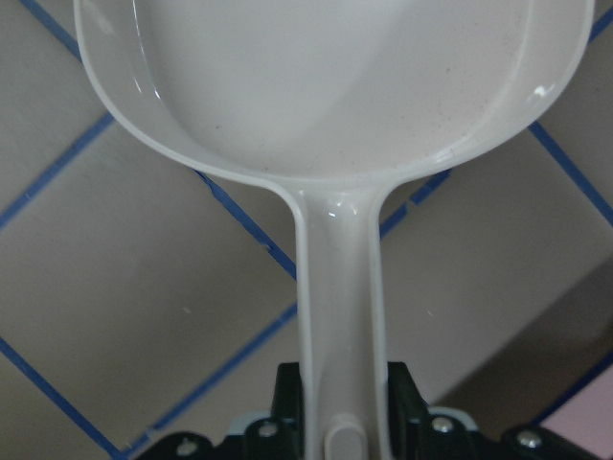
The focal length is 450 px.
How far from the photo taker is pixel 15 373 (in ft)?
1.323

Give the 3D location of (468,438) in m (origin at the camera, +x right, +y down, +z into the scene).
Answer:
(0.039, 0.051, 0.109)

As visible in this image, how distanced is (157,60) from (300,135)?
0.081m

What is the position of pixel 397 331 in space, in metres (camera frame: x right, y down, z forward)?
(0.079, 0.090, 0.397)

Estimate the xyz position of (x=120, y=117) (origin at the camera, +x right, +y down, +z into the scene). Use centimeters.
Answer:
(-7.7, -4.6, 18.1)

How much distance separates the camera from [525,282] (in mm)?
391

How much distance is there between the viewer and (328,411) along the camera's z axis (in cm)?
15.2

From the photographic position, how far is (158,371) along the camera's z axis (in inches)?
15.81

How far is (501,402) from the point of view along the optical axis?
1.323ft

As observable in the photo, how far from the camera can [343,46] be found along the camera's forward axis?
0.231 metres

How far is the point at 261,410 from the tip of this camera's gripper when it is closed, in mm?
272

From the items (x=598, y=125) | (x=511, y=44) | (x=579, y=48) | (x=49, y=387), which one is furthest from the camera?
(x=49, y=387)

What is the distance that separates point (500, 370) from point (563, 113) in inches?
9.06

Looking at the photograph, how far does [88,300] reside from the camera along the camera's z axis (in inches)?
15.55

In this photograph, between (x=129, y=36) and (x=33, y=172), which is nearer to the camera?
(x=129, y=36)

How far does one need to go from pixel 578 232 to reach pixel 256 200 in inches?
11.09

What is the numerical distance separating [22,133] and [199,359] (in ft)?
0.815

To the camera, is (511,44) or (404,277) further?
(404,277)

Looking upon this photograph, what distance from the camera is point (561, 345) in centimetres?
39.7

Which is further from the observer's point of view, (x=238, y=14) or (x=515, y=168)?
(x=515, y=168)

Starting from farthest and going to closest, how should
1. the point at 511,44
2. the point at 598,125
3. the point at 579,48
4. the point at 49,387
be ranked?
1. the point at 49,387
2. the point at 598,125
3. the point at 511,44
4. the point at 579,48

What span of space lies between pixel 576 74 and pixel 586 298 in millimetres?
194

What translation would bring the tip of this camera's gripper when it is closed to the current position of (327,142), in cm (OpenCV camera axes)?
(-0.2, -10.2, 6.4)

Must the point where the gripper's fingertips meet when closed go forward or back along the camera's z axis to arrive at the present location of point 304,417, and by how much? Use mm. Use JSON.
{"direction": "back", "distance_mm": 20}

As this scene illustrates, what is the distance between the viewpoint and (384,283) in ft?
1.286

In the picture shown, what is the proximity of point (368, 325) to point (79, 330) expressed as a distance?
1.098 feet

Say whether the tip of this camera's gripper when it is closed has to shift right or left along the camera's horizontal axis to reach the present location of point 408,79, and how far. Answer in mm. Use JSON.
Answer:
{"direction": "right", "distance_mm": 39}
